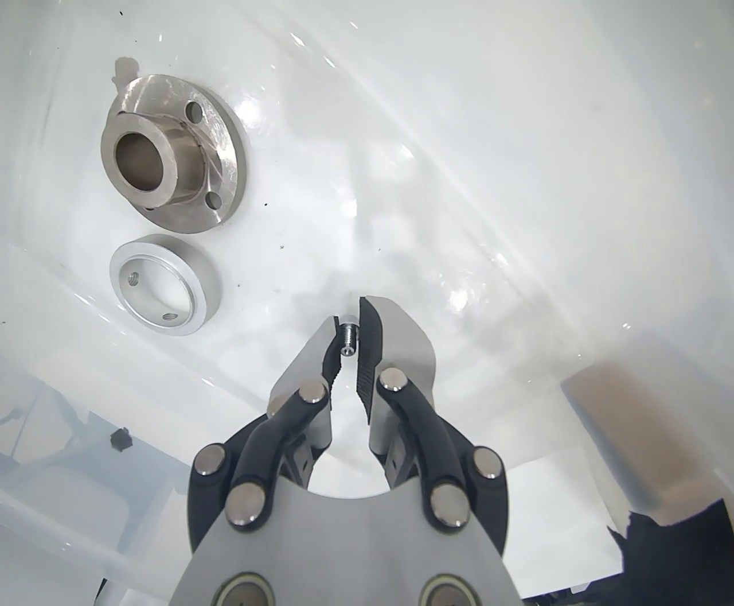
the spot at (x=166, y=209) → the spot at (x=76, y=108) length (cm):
6
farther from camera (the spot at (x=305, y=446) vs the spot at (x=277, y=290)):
spot at (x=277, y=290)
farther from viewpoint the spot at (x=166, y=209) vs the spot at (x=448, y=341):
spot at (x=448, y=341)
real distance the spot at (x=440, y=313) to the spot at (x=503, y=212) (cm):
6
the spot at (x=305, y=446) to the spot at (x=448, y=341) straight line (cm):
10
